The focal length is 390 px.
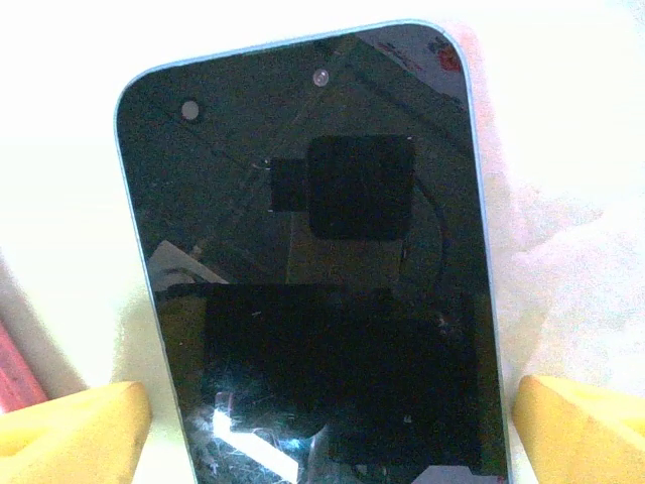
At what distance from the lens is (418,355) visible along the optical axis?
91 mm

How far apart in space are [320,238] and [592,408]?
6.1 centimetres

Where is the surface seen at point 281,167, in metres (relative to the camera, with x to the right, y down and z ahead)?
(-0.009, -0.016, 0.085)

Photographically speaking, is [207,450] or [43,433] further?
[207,450]

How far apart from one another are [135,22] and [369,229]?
0.223 feet

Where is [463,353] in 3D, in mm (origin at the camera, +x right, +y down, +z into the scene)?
(32, 26, 91)

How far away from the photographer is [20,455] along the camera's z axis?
0.200 ft

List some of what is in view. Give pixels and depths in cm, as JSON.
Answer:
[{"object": "phone", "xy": [302, 282], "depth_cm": 8.9}]

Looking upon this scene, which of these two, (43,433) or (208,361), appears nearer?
(43,433)

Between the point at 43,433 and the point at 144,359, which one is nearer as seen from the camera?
the point at 43,433

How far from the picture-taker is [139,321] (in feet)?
0.304

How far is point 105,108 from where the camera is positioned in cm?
8.7

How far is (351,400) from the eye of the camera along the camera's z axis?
0.092 m

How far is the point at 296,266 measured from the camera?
0.291 ft

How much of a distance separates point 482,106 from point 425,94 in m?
0.014

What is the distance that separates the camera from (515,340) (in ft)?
0.302

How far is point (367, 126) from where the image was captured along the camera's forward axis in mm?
84
